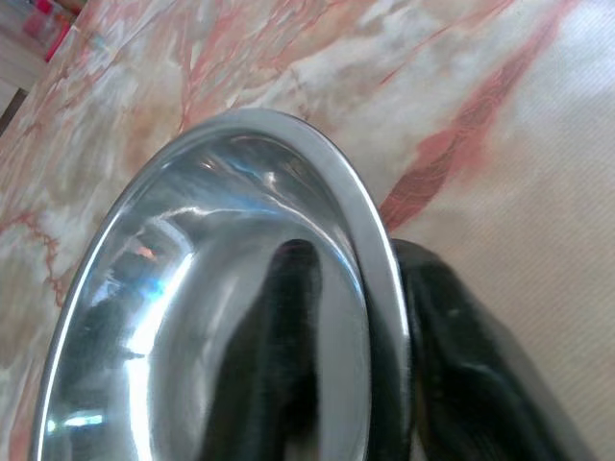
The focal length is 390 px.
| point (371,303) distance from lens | 7 centimetres |
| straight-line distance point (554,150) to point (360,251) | 7 centimetres |
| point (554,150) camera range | 11 centimetres |
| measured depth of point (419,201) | 13 centimetres |
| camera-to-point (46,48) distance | 94 centimetres |
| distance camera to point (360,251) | 8 centimetres |
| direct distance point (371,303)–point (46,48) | 116 centimetres |
